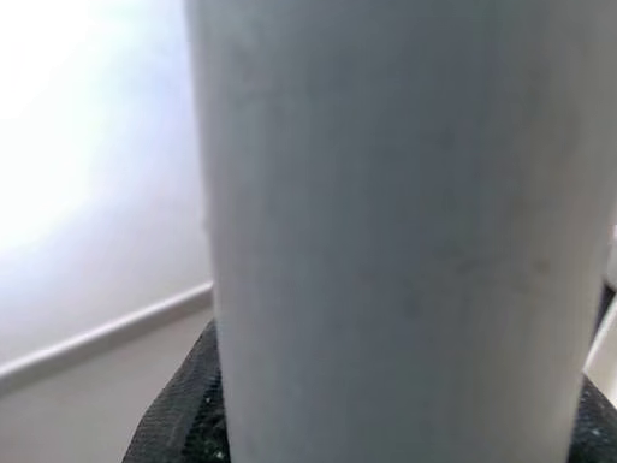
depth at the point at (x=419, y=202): 5.5 cm.
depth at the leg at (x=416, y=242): 5.6 cm.
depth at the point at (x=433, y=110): 5.4 cm.
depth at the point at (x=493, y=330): 5.7 cm.
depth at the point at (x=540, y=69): 5.3 cm.
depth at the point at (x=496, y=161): 5.5 cm.
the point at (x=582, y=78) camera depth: 5.4 cm.
